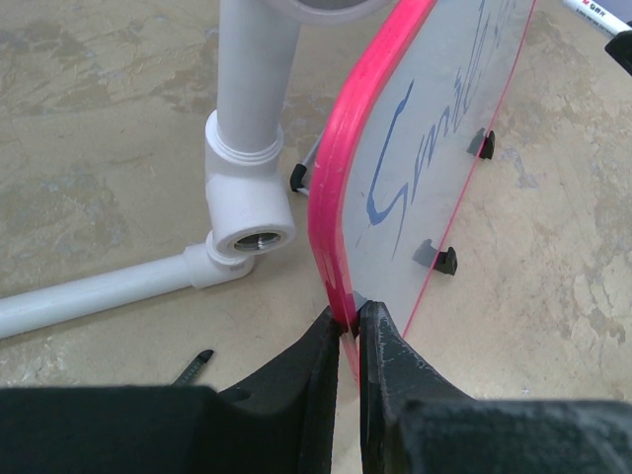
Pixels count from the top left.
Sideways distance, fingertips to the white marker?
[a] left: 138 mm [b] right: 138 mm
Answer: b
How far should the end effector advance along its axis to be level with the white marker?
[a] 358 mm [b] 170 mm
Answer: b
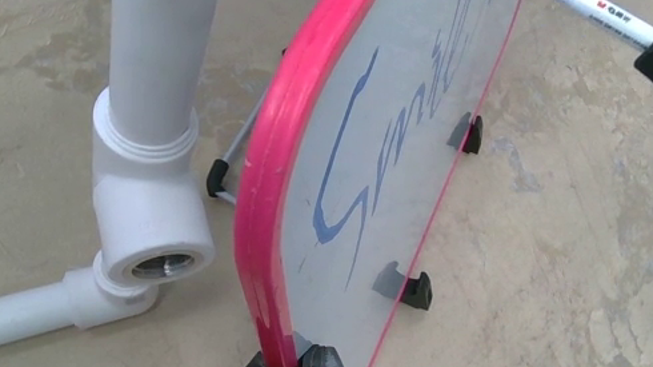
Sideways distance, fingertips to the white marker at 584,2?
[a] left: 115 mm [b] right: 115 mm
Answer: b
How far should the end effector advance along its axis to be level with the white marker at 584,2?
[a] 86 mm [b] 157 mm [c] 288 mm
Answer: b
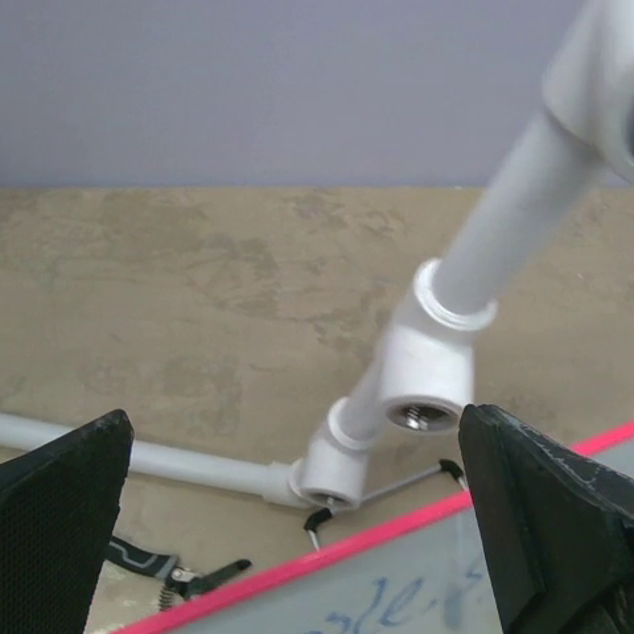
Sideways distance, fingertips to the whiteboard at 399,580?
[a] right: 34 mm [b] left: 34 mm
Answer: a
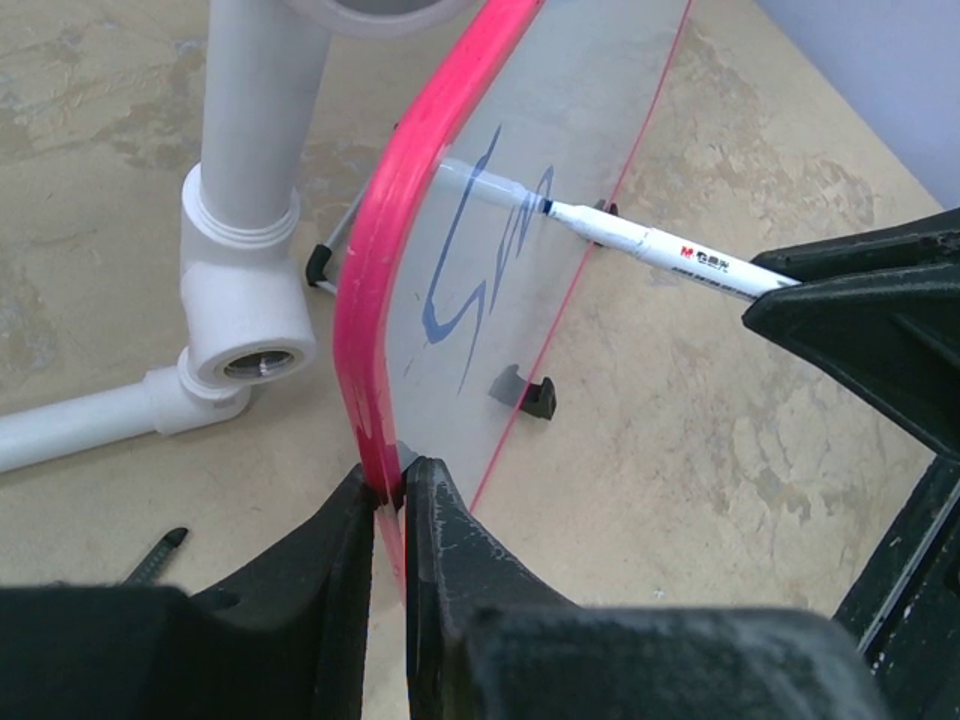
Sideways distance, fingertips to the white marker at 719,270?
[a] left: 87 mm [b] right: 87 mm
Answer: b
